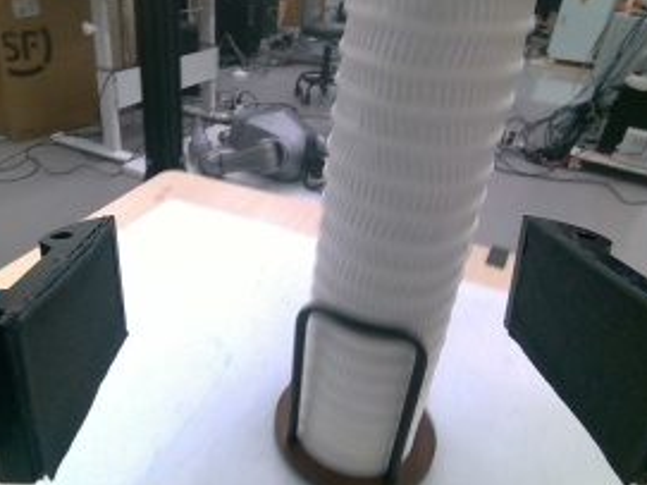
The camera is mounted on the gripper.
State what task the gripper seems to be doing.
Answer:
It seems to be positioned to grasp the stack of white paper cups or liners standing in the holder.
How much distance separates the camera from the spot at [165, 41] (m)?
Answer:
1.238
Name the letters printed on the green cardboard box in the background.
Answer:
The cardboard box is brown, not green, and the letters on it are SF.
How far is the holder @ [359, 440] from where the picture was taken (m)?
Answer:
0.304
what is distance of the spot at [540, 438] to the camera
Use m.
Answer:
0.379
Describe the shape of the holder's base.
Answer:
Round and flat
